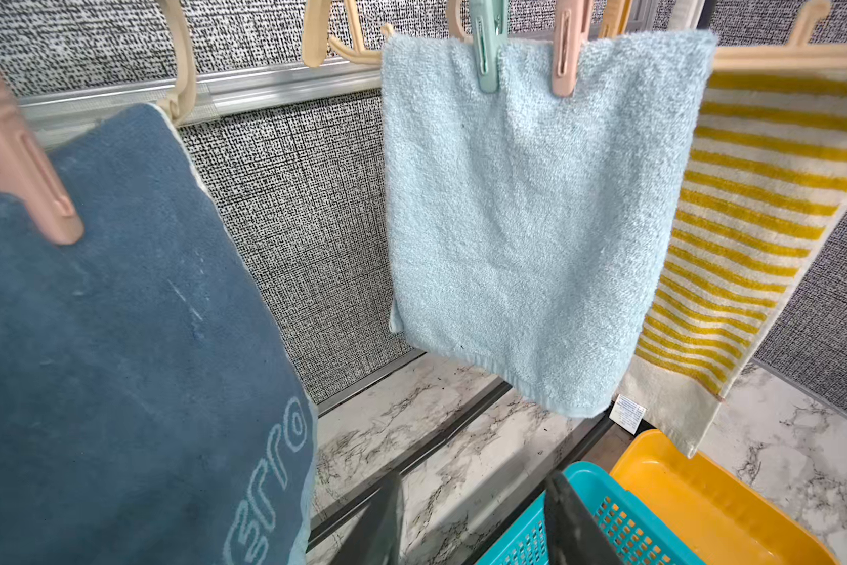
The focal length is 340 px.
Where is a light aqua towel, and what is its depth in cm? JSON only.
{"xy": [533, 185], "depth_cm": 23.7}
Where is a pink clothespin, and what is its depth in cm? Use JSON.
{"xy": [577, 16], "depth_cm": 17.5}
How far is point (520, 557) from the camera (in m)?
0.382
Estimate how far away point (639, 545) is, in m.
0.388
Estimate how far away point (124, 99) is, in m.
0.307
